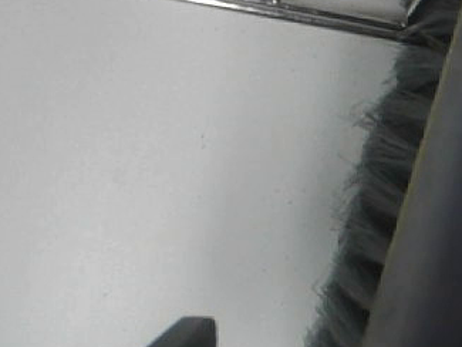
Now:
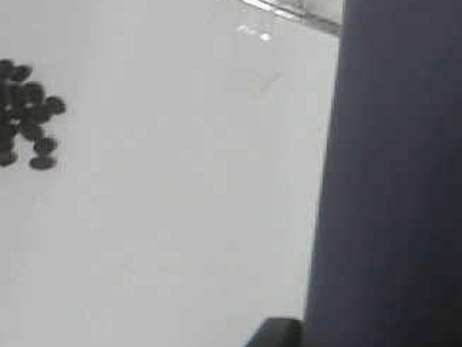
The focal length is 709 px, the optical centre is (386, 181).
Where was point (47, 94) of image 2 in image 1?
out of view
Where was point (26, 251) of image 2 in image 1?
out of view
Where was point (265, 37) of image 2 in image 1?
out of view
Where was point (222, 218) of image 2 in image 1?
out of view
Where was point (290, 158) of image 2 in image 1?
out of view
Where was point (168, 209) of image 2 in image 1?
out of view
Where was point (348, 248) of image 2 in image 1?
moved
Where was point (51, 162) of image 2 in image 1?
out of view
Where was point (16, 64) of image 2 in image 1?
out of view
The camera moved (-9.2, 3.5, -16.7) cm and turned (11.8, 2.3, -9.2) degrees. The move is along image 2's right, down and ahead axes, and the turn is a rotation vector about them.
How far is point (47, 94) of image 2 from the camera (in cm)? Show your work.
In image 1: out of view, so can't triangulate
Depth ≈ 33.5 cm
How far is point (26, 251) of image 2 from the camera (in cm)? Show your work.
In image 1: out of view, so can't triangulate
Depth ≈ 32.8 cm
